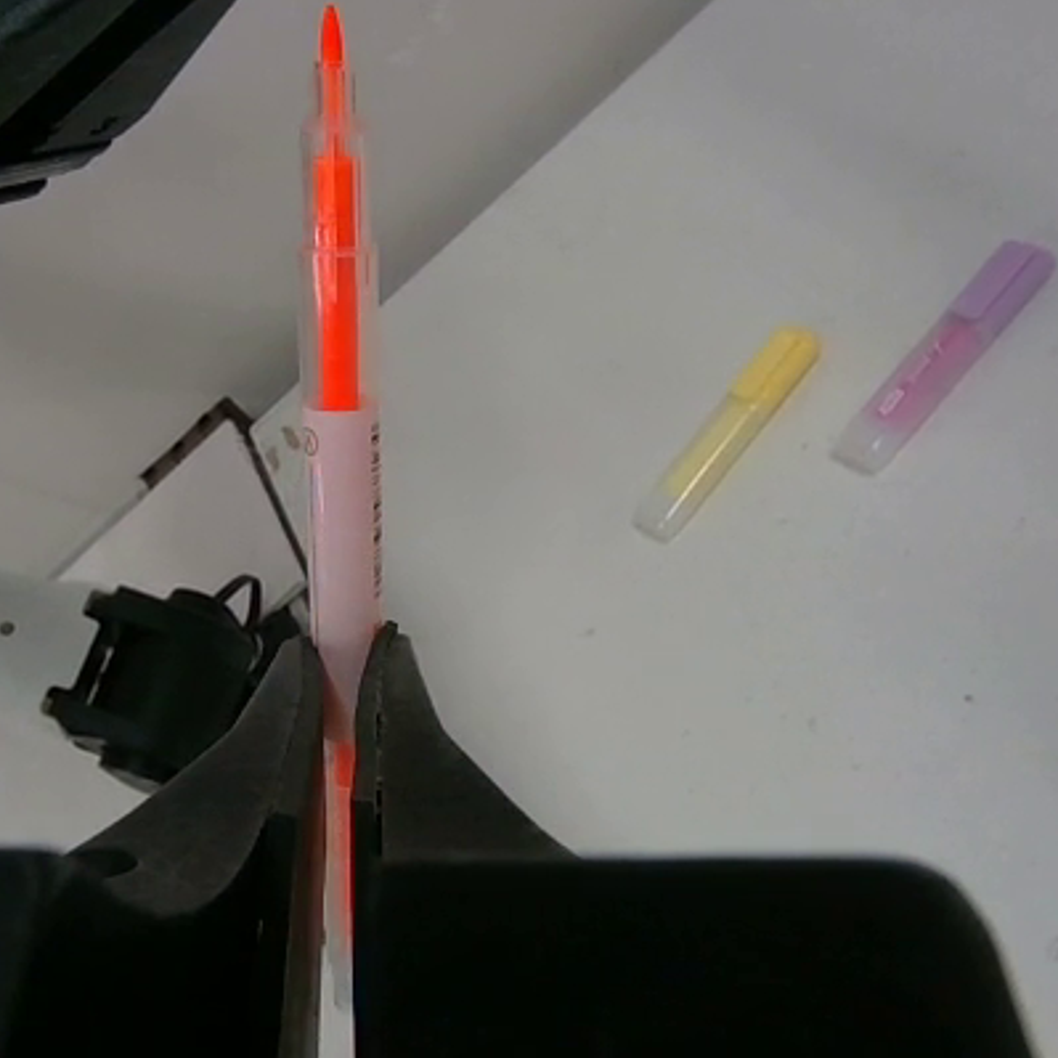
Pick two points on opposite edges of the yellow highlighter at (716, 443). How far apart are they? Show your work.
Physical size ≈ 12.2 cm
Edge pixels: (644, 532), (810, 329)
Size in pixels = √((810 - 644)² + (532 - 329)²) = 262 px
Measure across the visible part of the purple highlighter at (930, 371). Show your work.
Physical size ≈ 11.5 cm
Edge pixels: (853, 464), (1036, 248)
Size in pixels = √((1036 - 853)² + (464 - 248)²) = 283 px
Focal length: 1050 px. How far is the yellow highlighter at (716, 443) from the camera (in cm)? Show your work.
Distance from the camera = focal length × physical size / size in pixels = 1050 × 12.2 / 262 = 48.9 cm
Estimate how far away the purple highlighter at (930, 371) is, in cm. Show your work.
Distance from the camera = focal length × physical size / size in pixels = 1050 × 11.5 / 283 = 42.7 cm
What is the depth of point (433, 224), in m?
0.753
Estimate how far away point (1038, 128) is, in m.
0.478
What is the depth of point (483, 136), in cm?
72.5
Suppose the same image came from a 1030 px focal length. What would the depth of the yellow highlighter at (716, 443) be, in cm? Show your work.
Distance from the camera = focal length × physical size / size in pixels = 1030 × 12.2 / 262 = 48.0 cm
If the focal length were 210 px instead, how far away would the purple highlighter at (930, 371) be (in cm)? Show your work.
Distance from the camera = focal length × physical size / size in pixels = 210 × 11.5 / 283 = 8.5 cm
